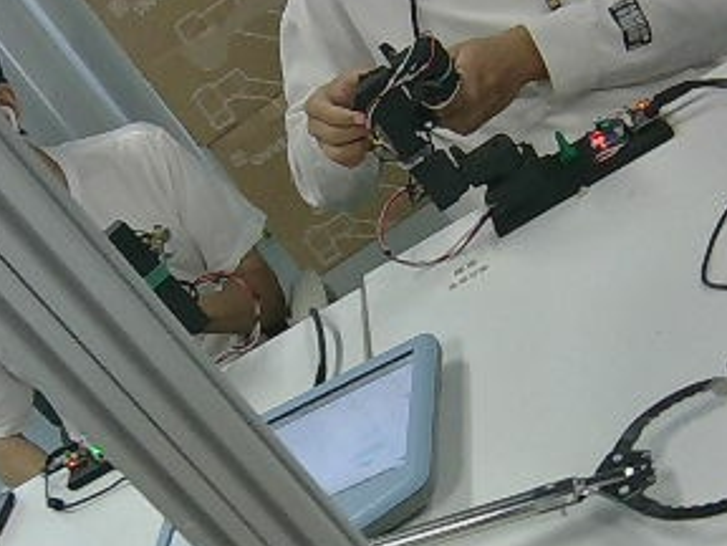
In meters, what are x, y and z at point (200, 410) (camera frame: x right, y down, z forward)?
(-0.073, 0.061, 0.521)

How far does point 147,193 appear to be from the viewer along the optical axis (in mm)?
1538

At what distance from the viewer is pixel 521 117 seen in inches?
55.53

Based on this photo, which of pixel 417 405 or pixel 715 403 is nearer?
pixel 715 403

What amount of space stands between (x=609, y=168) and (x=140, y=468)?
747 mm

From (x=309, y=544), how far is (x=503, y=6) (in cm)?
103.8

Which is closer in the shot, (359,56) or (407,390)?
(407,390)

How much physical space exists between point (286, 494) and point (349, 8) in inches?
43.32

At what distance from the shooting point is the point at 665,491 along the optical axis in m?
0.784

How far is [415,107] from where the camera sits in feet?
4.047

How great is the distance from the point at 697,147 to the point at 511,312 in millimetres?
235

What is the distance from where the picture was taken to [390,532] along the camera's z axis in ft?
2.956

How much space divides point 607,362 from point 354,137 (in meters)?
0.554

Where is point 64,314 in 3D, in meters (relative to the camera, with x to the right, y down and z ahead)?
(-0.126, 0.018, 0.492)

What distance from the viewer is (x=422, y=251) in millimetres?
1261

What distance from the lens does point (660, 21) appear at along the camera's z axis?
1380 millimetres

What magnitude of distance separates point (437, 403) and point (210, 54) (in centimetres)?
209.3

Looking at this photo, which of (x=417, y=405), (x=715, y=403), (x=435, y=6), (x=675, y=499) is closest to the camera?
(x=675, y=499)

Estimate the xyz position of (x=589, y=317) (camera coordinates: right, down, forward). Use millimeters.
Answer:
(191, 38, 994)

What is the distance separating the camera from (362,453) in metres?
0.965

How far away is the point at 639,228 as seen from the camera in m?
1.057

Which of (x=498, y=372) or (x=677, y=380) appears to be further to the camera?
(x=498, y=372)

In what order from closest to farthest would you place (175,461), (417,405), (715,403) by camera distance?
(175,461) → (715,403) → (417,405)
